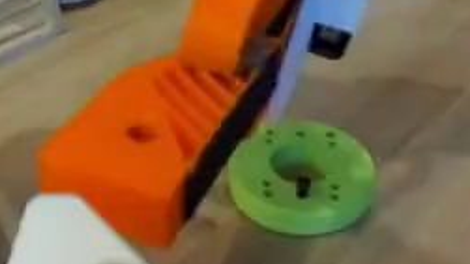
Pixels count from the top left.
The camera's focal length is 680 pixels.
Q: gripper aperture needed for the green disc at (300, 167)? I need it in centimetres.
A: about 8.5 cm
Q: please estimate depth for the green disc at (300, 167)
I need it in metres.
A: about 0.433 m
